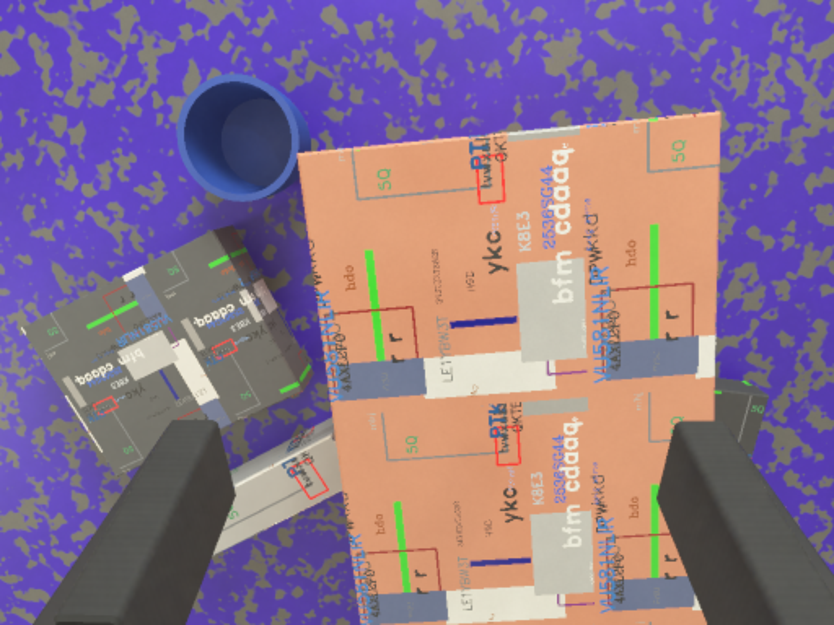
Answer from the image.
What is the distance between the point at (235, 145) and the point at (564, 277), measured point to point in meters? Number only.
0.200

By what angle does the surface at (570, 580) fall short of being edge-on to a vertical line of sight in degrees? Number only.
90

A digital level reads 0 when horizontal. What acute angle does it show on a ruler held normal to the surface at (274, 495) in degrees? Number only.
90

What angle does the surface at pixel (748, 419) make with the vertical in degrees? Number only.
90

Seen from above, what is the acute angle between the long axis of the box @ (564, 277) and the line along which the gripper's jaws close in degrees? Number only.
85

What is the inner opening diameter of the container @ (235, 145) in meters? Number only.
0.047

